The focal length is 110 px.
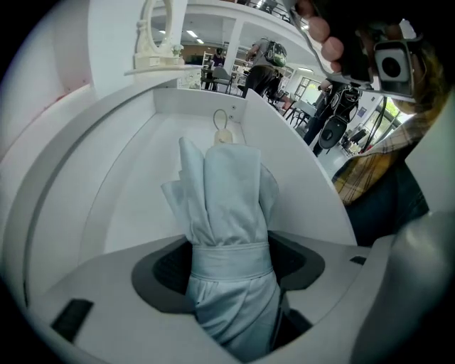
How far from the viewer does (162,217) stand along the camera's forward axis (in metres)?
0.132

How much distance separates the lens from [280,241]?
3.09 inches

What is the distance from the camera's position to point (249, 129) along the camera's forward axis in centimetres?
25.3

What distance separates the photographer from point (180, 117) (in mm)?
277

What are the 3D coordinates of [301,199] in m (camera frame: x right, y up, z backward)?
(0.077, -0.019, -0.100)

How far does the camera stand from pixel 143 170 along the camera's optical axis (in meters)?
0.161

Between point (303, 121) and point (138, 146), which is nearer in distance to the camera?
point (138, 146)

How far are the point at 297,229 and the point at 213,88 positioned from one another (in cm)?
377.6

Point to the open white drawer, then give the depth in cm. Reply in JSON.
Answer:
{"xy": [143, 170], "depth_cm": 16.1}

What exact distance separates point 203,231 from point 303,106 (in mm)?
3258

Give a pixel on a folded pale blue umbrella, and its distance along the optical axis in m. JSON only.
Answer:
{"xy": [228, 205], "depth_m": 0.086}

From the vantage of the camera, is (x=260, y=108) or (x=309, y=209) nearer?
(x=309, y=209)

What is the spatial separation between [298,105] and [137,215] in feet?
10.875

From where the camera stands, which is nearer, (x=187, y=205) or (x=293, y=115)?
(x=187, y=205)

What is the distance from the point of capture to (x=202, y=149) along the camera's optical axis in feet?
0.720

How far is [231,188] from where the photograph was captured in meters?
0.089

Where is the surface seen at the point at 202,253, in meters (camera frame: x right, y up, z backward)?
(-0.021, -0.060, -0.079)

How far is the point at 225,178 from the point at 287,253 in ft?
0.260

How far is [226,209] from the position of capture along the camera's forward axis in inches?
3.36
